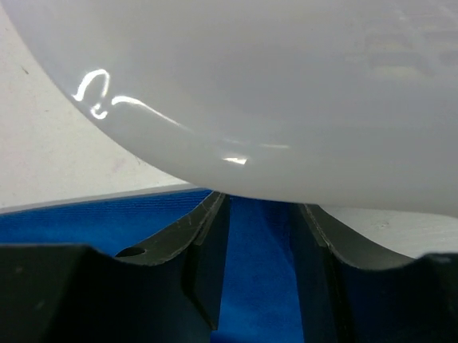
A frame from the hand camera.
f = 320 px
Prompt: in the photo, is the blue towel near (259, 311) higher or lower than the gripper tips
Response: The blue towel near (259, 311) is lower in the photo.

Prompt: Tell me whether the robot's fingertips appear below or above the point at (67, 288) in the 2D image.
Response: In the 2D image, the robot's fingertips are above the point at (67, 288).

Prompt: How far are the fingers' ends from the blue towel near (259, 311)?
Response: Distance from the claw tips to the blue towel is estimated at 0.082 m.

